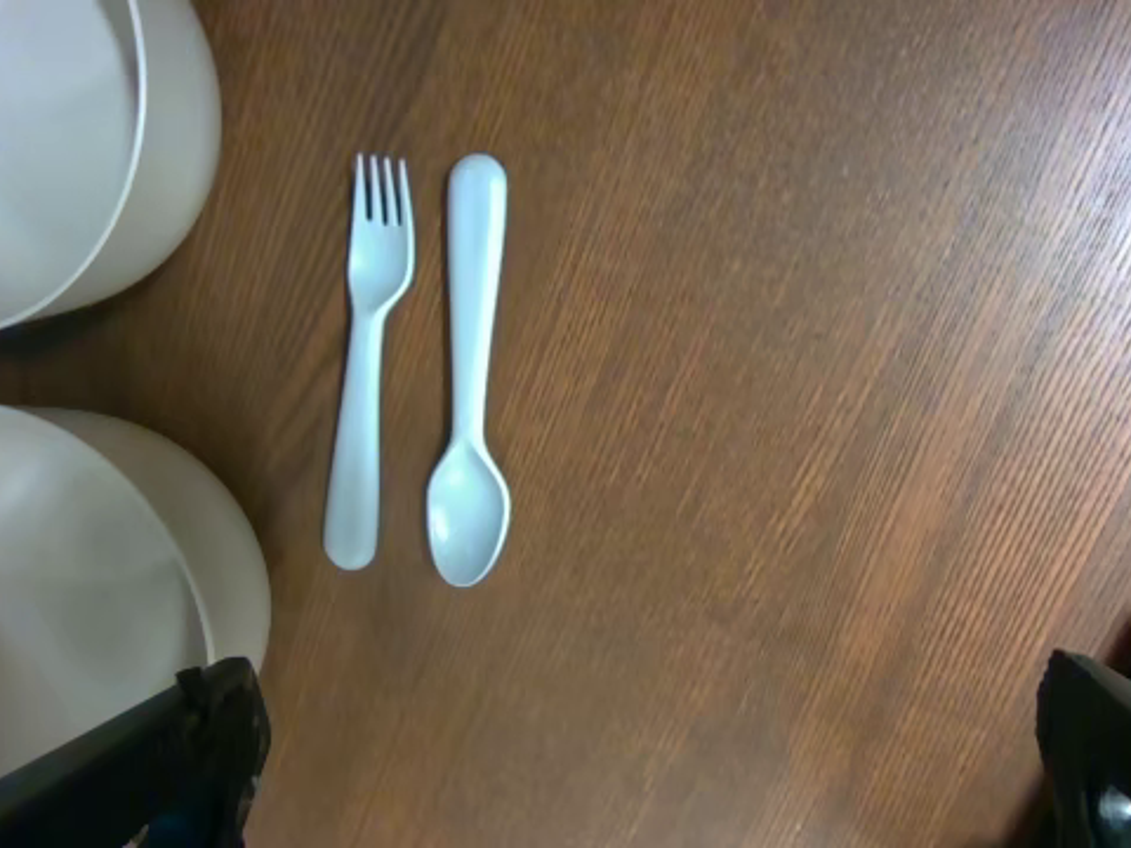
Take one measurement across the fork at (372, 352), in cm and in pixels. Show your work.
Actual span ≈ 16.2 cm
Edge pixels: (354, 569), (389, 158)
Span in pixels = √((389 − 354)² + (569 − 158)²) = 412 px
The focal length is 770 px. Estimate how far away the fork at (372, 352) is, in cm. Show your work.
Distance from the camera = focal length × actual span ÷ span in pixels = 770 × 16.2 ÷ 412 = 30.3 cm
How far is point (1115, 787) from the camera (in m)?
0.080
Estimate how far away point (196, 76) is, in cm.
25.5
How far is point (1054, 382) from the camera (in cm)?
26.8
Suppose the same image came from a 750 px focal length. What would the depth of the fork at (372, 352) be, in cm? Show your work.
Distance from the camera = focal length × actual span ÷ span in pixels = 750 × 16.2 ÷ 412 = 29.5 cm
